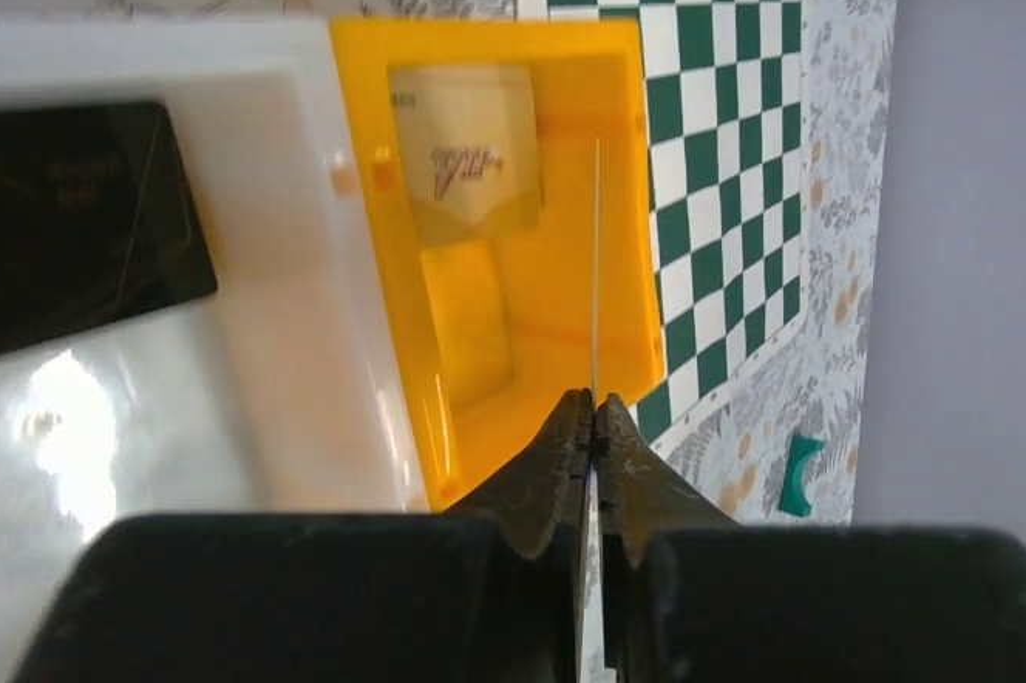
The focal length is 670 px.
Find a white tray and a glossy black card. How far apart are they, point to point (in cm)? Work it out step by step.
White tray: pixel (298, 251), depth ≈ 16.2 cm
Glossy black card: pixel (51, 251), depth ≈ 15.3 cm
Difference in the image plane ≈ 5.4 cm
Depth difference = 16.2 − 15.3 = 0.9 cm
Total distance = √(difference in the image plane² + depth difference²) = √(5.4² + 0.9²) = 5.5 cm
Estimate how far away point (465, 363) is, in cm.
28.9
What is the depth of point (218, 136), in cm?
16.2
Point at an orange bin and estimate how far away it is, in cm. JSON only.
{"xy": [407, 328], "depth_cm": 16.9}
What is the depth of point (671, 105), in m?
0.39
